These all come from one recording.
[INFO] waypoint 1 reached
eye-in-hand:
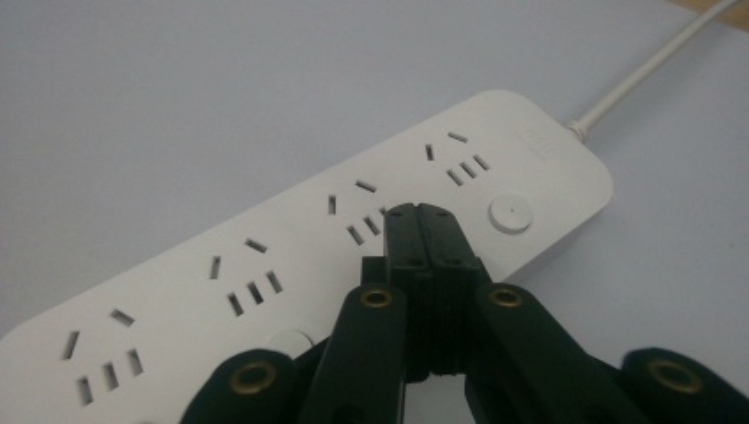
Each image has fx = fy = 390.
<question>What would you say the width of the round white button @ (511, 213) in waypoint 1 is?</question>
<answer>1.4 centimetres.</answer>
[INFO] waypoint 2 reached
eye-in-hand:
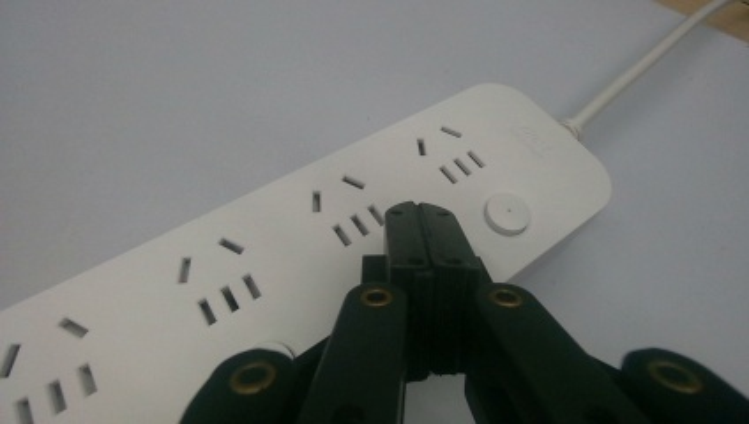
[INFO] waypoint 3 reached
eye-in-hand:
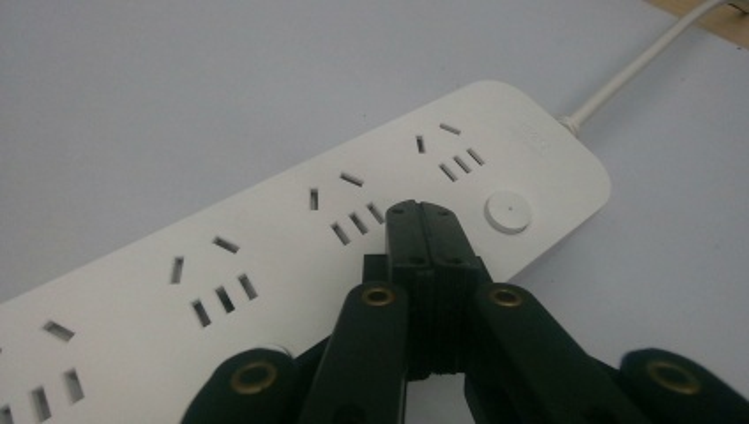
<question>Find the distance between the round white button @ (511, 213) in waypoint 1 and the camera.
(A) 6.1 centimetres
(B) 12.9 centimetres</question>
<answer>(B) 12.9 centimetres</answer>
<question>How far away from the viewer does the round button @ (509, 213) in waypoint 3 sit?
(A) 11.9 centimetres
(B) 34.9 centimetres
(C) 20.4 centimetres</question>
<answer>(A) 11.9 centimetres</answer>
